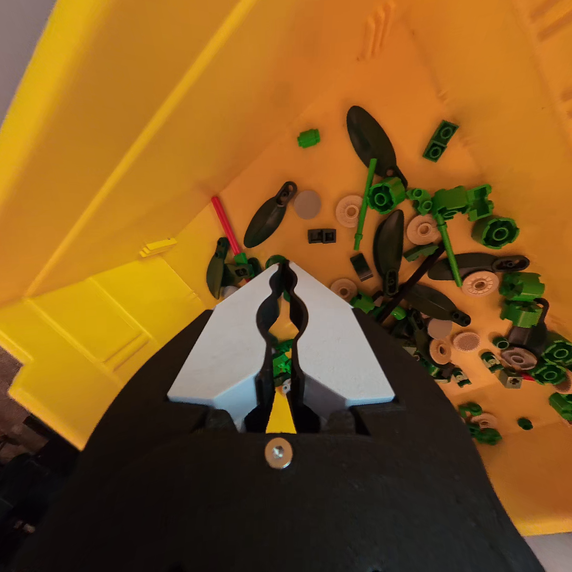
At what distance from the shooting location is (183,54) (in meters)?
0.056

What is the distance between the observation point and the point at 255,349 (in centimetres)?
7.9

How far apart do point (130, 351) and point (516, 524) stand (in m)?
0.251

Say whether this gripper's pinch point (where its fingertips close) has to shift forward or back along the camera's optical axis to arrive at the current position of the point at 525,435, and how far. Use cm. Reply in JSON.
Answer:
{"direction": "forward", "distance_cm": 2.0}

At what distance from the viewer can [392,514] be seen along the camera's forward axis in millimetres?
42

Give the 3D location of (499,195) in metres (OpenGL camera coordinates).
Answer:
(0.104, 0.044, -0.117)

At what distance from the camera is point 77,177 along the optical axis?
0.068 m

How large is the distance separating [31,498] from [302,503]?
155.8 cm

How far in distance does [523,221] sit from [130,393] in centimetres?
17.3

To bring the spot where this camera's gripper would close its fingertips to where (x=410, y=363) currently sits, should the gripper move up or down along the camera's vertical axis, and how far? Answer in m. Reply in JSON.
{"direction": "down", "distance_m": 0.038}

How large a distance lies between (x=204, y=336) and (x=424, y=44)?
0.148 metres

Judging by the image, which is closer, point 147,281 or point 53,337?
point 53,337

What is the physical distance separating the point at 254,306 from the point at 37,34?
7.69 inches

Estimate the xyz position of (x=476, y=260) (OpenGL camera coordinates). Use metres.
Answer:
(0.106, 0.014, -0.133)

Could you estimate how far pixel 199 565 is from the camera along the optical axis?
3.7cm

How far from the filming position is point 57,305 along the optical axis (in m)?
0.113

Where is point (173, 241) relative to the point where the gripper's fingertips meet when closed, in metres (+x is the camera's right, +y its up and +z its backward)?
(-0.076, 0.016, -0.010)

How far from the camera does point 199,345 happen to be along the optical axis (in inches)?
3.16

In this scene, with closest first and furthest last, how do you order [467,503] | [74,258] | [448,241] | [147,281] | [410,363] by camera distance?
[467,503] < [410,363] < [74,258] < [448,241] < [147,281]

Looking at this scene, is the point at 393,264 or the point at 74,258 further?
the point at 393,264

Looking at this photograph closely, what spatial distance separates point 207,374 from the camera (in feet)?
0.233

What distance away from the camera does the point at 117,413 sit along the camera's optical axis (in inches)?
2.42

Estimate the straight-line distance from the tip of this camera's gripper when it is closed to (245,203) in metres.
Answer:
0.044

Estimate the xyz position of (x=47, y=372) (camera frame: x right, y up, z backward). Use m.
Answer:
(-0.099, -0.036, -0.100)

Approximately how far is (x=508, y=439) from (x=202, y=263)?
25.7cm

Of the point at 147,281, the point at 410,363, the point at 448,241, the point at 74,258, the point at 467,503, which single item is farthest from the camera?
the point at 147,281

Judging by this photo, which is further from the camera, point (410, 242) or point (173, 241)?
point (173, 241)
